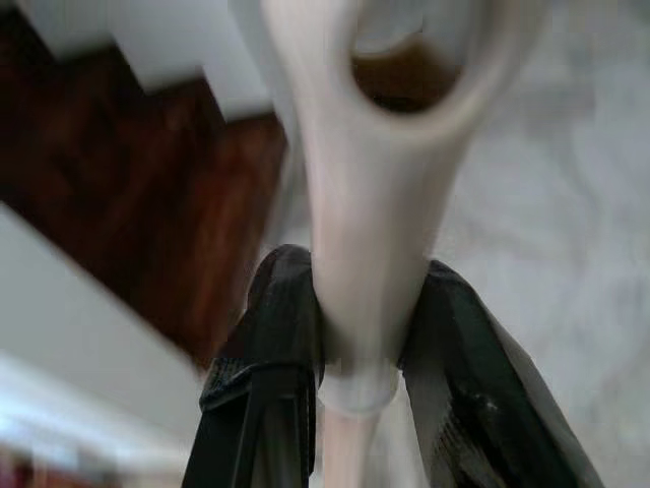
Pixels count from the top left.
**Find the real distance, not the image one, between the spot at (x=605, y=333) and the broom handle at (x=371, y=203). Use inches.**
I get 38.3 inches.

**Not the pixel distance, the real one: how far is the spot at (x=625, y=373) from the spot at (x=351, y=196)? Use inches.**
They're about 37.7 inches apart.

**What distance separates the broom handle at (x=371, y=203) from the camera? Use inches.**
The broom handle at (x=371, y=203) sits about 2.3 inches away.

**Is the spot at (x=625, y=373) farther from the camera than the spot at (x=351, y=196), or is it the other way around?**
The more distant is the spot at (x=625, y=373).

